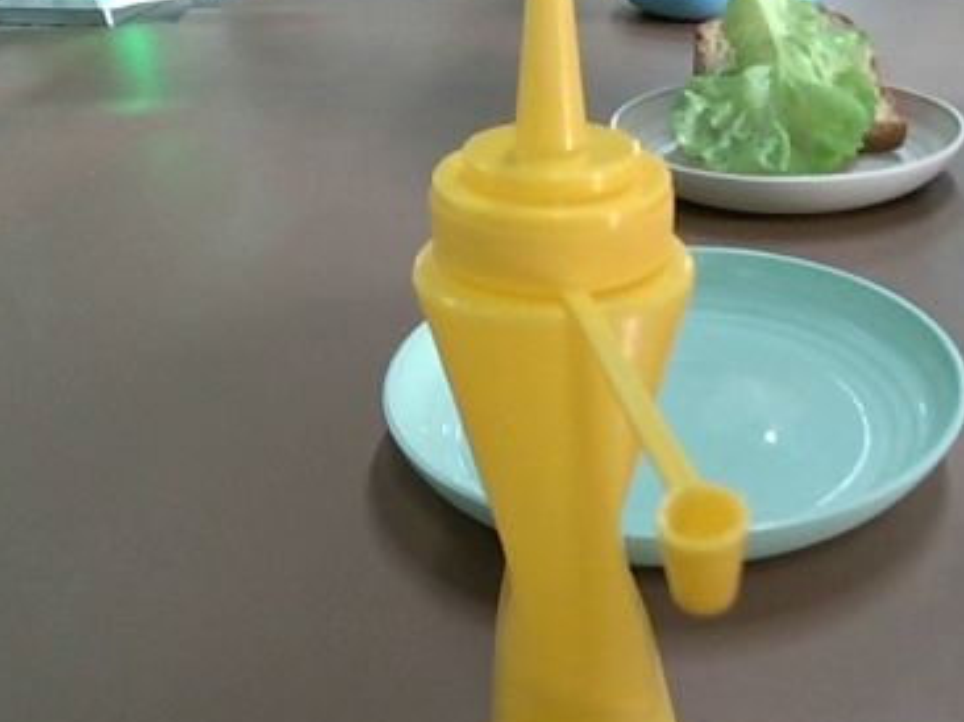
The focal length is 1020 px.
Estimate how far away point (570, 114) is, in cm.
14.3
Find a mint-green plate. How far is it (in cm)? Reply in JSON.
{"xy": [815, 396], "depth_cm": 37.1}
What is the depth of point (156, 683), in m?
0.276
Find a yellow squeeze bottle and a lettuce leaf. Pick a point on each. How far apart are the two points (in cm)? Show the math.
Yellow squeeze bottle: pixel (557, 270), depth ≈ 14.5 cm
Lettuce leaf: pixel (791, 111), depth ≈ 56.0 cm
Offset in the image plane ≈ 21.6 cm
Depth offset = 56.0 - 14.5 = 41.5 cm
Distance = √(offset in the image plane² + depth offset²) = √(21.6² + 41.5²) = 46.8 cm
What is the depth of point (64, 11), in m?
1.005
